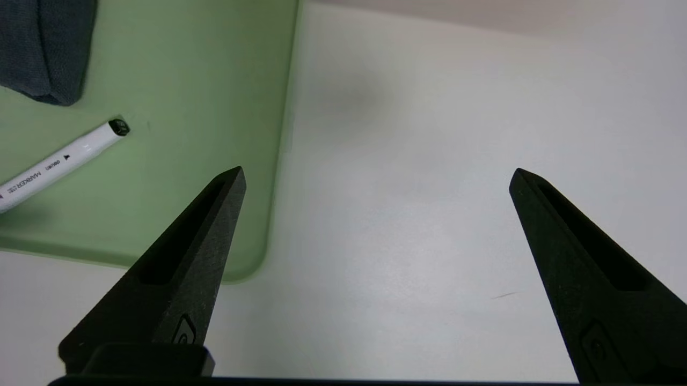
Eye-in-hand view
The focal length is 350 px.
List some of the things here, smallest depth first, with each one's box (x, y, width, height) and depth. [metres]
1. dark gray cloth: [0, 0, 96, 106], 0.226 m
2. white marker: [0, 119, 130, 94], 0.259 m
3. green tray: [0, 0, 299, 281], 0.269 m

